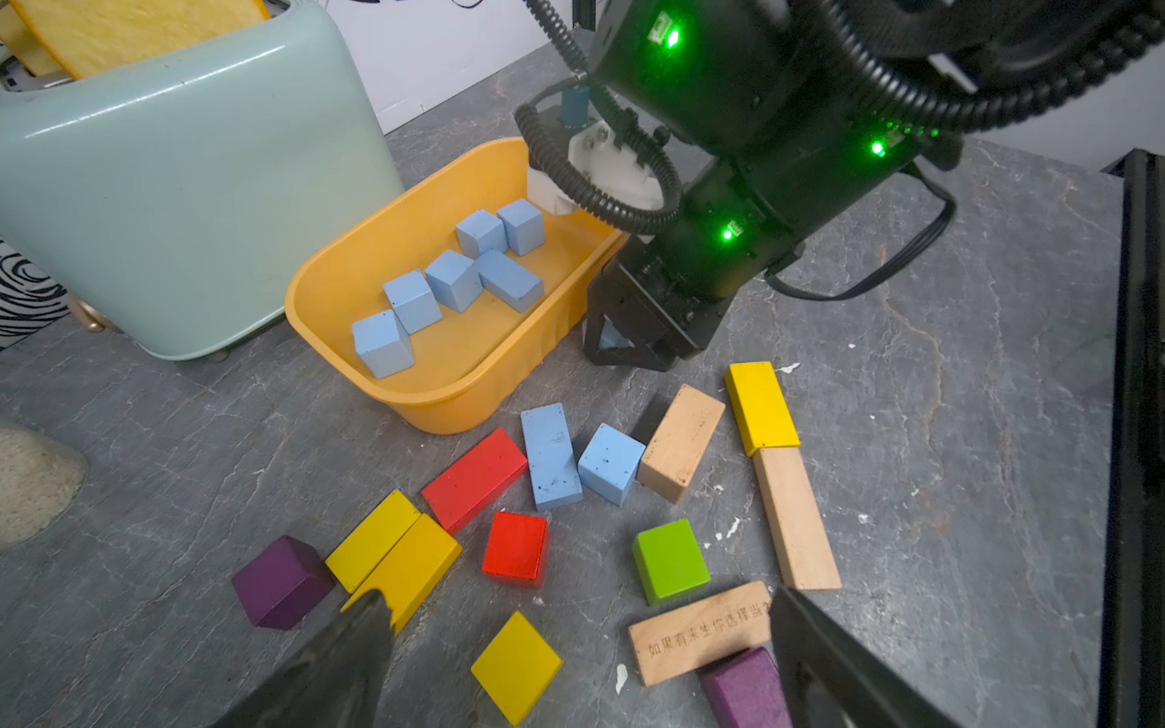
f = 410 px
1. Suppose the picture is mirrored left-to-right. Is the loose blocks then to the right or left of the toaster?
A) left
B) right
A)
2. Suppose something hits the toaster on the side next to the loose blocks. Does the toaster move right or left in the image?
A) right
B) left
B)
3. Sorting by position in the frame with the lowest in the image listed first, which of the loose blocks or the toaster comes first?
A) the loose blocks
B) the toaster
A)
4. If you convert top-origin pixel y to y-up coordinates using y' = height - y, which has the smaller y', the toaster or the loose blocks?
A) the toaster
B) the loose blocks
B)
